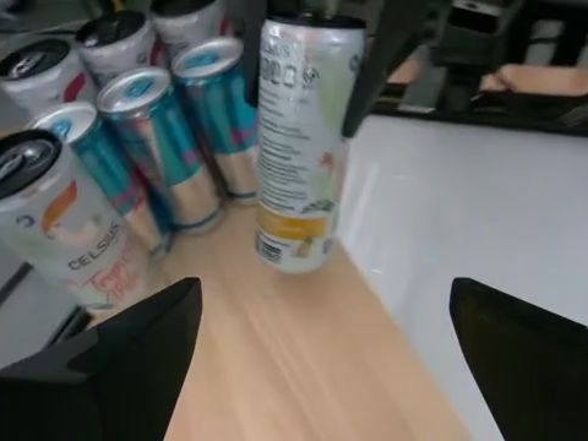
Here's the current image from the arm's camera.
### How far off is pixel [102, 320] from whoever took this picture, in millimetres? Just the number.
266

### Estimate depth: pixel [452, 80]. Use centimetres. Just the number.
58.8

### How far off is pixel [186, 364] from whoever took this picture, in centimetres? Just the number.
9.4

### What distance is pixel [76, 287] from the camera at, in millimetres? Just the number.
233

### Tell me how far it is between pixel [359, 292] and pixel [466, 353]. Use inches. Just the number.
7.8

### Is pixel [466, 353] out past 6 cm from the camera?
Yes

